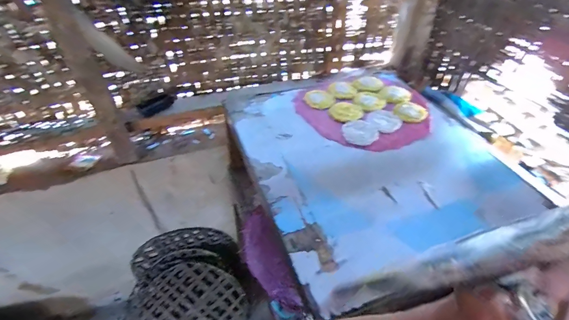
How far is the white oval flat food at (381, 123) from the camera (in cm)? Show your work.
Edges: (372, 111), (396, 130)
Real size ~ 7.6 cm
Apparent size = sqrt((396 - 372)**2 + (130 - 111)**2) = 31 px
Focal length ~ 310 px
Depth = focal length * real size / apparent size = 310 * 7.6 / 31 = 76.0 cm
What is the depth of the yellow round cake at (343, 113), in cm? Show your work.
Edges: (329, 115), (361, 108)
Real size ~ 8.3 cm
Apparent size = sqrt((361 - 329)**2 + (115 - 108)**2) = 33 px
Depth = focal length * real size / apparent size = 310 * 8.3 / 33 = 78.0 cm
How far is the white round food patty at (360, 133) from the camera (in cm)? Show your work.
Edges: (342, 133), (379, 133)
Real size ~ 8.9 cm
Apparent size = 379 - 342 = 37 px
Depth = focal length * real size / apparent size = 310 * 8.9 / 37 = 74.6 cm
